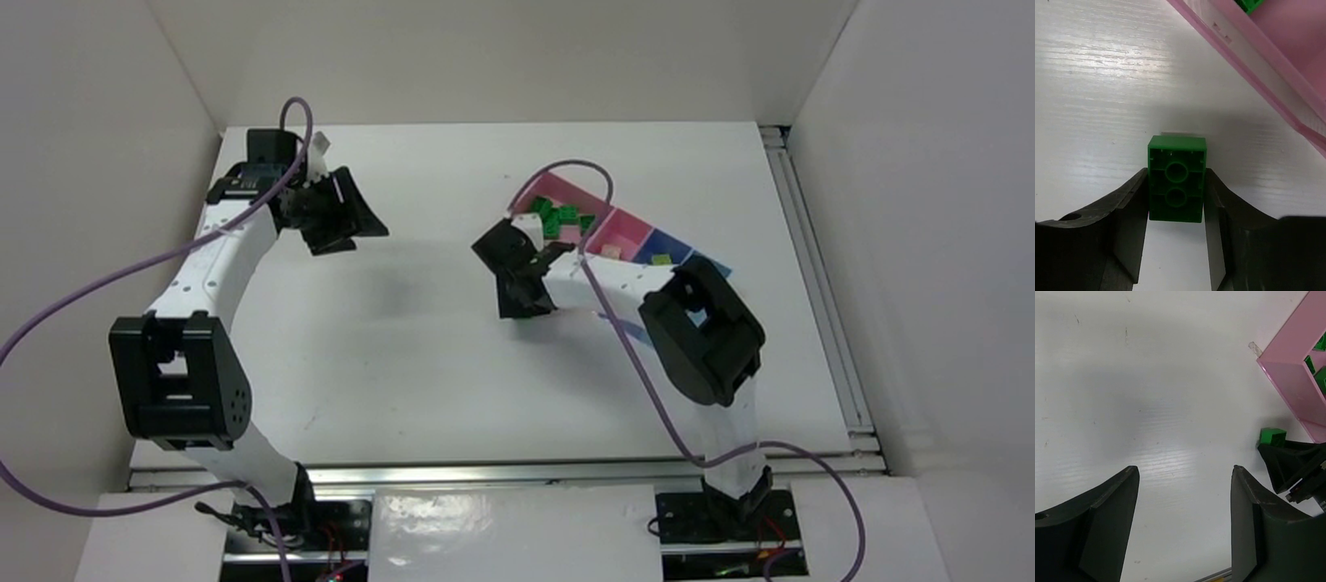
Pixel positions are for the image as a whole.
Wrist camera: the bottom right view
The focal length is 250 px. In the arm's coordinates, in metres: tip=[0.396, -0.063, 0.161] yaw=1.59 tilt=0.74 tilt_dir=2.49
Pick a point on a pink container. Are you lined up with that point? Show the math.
Pink container: pixel (1291, 390)
Going straight down, the gripper lands at: (1114, 422)
Offset right in the image ≈ 0.245 m
Offset up in the image ≈ 0.025 m
Image right, in the arm's axes = (cos(yaw), sin(yaw)) = (cos(1.59), sin(1.59)) = (-0.019, 1.000)
Image up, in the arm's axes = (-sin(yaw), cos(yaw)) = (-1.000, -0.019)
Move = offset right · image right + offset up · image up = 0.245 · (-0.019, 1.000) + 0.025 · (-1.000, -0.019) = (-0.030, 0.245) m
Target = tip + move = (0.396, -0.063) + (-0.030, 0.245) = (0.366, 0.182) m
Distance to move = √((-0.030)² + 0.245²) = 0.247 m
Lined up (within 0.02 m)? 0.247 ≥ 0.02, so no
